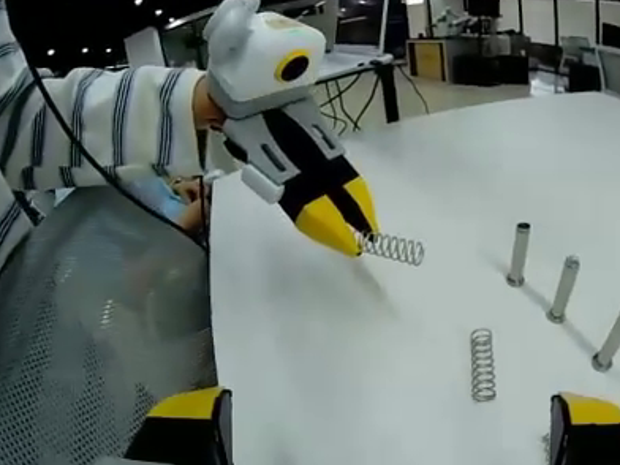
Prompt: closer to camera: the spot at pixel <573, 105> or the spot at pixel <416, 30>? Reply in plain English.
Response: The nearer to the camera, of the spot at pixel <573, 105> and the spot at pixel <416, 30>, is the spot at pixel <573, 105>.

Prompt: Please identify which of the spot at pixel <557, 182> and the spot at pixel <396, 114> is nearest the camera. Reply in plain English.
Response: In the depth comparison of the spot at pixel <557, 182> and the spot at pixel <396, 114>, the closer one is the spot at pixel <557, 182>.

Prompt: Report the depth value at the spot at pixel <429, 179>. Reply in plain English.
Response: The spot at pixel <429, 179> sits 43.1 centimeters from the camera.

